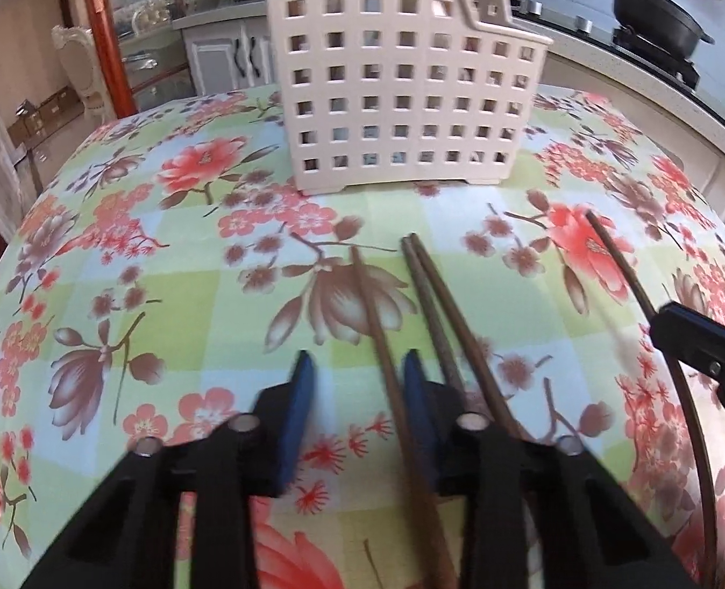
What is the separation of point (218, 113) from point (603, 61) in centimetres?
54.3

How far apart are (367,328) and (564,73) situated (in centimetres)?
53.8

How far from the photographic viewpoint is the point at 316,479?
0.108m

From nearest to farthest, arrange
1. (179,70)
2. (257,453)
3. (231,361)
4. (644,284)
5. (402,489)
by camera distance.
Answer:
(257,453)
(402,489)
(231,361)
(644,284)
(179,70)

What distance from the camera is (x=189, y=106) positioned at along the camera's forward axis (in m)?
0.310

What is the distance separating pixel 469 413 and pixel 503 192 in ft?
0.552

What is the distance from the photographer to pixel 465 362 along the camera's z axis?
134 mm

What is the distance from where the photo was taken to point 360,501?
0.338ft

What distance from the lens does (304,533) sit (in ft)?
0.313

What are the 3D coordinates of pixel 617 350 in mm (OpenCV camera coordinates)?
(132, 31, 134)

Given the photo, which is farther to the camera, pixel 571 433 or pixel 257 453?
pixel 571 433

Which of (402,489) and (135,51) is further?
(135,51)

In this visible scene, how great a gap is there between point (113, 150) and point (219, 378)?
319mm

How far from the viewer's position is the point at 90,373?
12.5 cm

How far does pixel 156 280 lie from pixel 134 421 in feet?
0.264

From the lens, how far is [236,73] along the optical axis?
796mm

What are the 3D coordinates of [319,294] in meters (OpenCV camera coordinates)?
(-0.020, 0.000, 0.155)

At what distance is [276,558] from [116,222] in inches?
9.15

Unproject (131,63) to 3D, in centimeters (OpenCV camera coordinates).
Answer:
(-88.9, -87.4, 80.0)

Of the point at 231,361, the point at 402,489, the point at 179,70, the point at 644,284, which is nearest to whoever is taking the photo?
the point at 402,489

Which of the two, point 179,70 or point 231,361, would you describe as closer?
point 231,361

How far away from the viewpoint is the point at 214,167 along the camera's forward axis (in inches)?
8.78

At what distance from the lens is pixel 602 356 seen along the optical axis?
133mm
